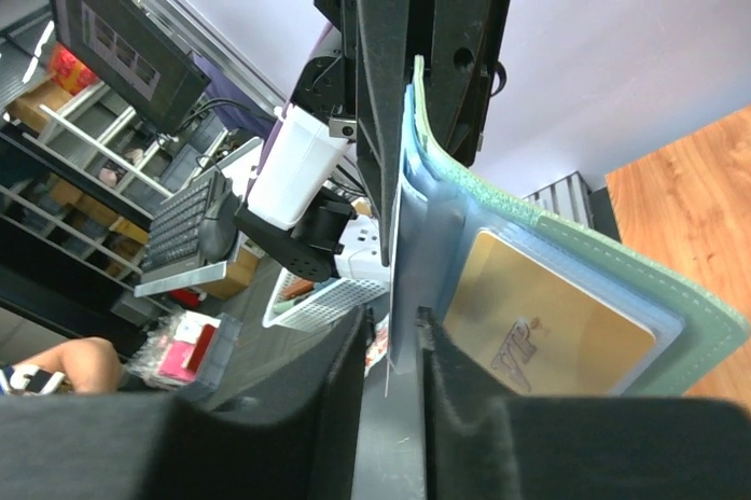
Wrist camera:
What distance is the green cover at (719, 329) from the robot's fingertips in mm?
89 millimetres
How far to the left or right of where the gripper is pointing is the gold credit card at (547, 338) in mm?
right 46 millimetres
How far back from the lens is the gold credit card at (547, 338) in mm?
136 millimetres
